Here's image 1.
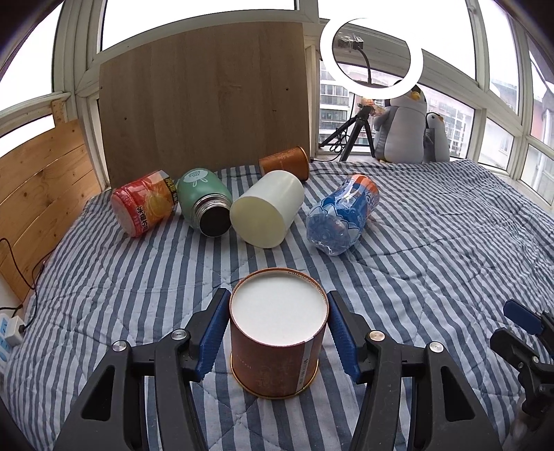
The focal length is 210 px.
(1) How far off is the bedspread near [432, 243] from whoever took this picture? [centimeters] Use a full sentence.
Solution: From where the picture was taken, the bedspread near [432, 243] is about 26.4 cm away.
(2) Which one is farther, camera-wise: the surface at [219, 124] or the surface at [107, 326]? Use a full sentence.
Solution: Looking at the surface at [219, 124] and the surface at [107, 326], the one further back is the surface at [219, 124].
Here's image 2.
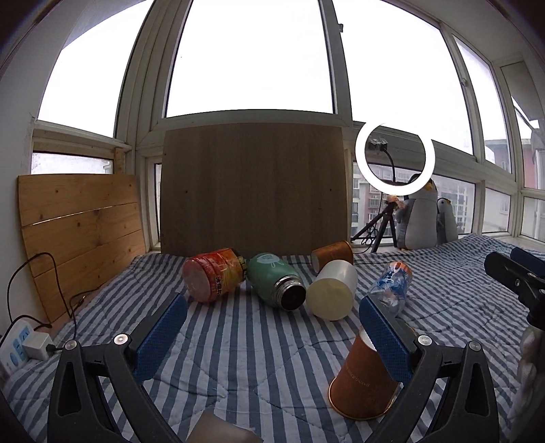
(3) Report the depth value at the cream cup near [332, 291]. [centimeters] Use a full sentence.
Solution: The cream cup near [332, 291] sits 28.8 cm from the camera.
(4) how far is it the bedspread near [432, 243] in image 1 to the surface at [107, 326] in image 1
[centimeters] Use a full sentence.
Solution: The direct distance between the bedspread near [432, 243] in image 1 and the surface at [107, 326] in image 1 works out to 44.8 cm.
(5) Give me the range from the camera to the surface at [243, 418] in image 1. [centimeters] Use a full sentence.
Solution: The range from the camera to the surface at [243, 418] in image 1 is 11.4 cm.
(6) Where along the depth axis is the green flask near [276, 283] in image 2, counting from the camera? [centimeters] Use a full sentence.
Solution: The green flask near [276, 283] in image 2 sits 31.3 cm from the camera.
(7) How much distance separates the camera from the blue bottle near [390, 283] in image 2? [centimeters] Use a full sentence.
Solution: Seen from the camera, the blue bottle near [390, 283] in image 2 lies at a depth of 27.5 cm.
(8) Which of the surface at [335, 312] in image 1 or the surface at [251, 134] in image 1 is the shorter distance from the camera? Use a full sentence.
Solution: Looking at the surface at [335, 312] in image 1 and the surface at [251, 134] in image 1, the camera sits closer to the surface at [335, 312] in image 1.
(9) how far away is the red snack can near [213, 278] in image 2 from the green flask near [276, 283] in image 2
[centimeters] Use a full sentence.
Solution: Measured point to point, the green flask near [276, 283] in image 2 and the red snack can near [213, 278] in image 2 are 10.2 cm apart.
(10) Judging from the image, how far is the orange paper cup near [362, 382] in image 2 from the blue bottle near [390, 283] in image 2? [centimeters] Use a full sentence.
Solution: Taking depth into account, the orange paper cup near [362, 382] in image 2 and the blue bottle near [390, 283] in image 2 are 18.7 cm apart.
